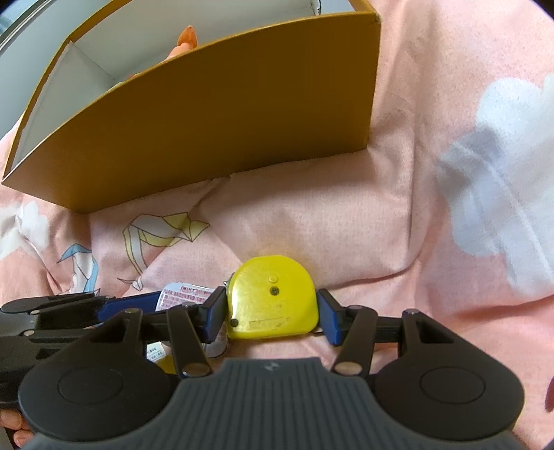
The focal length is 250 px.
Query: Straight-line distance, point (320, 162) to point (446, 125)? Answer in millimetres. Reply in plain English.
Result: The vector from point (320, 162) to point (446, 125) has a length of 96 mm.
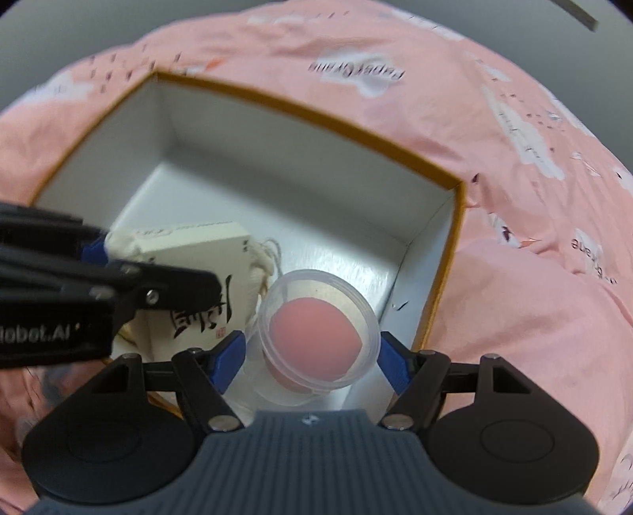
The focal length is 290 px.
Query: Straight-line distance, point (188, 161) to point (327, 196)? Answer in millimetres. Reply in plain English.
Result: The vector from point (188, 161) to point (327, 196) has a length of 164 mm.
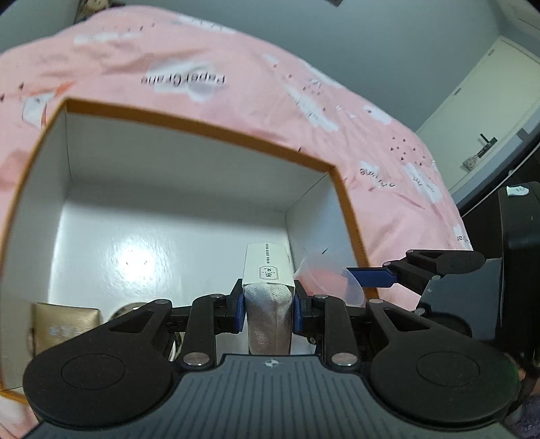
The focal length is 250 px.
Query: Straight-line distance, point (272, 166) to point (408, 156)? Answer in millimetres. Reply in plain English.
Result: The vector from point (272, 166) to point (408, 156) has a length of 845 mm.
